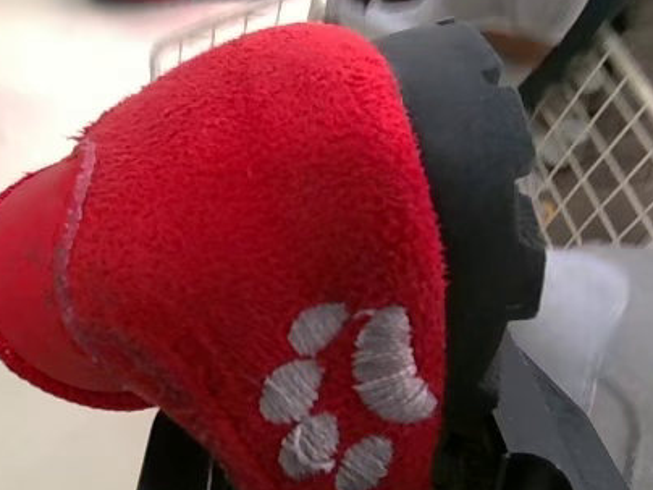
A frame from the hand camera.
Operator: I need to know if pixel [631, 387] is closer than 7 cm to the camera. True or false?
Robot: False
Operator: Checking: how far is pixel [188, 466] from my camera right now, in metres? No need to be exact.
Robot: Pixel [188, 466] sits about 0.06 m away.
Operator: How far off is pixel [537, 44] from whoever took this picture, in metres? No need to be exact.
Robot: Estimated at 0.19 m.
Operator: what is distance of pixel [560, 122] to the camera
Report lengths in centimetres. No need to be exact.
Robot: Estimated at 23 cm.
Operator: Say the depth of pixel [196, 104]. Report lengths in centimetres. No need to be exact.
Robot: 6 cm from the camera.
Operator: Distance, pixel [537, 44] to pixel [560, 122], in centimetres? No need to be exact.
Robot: About 4 cm apart.
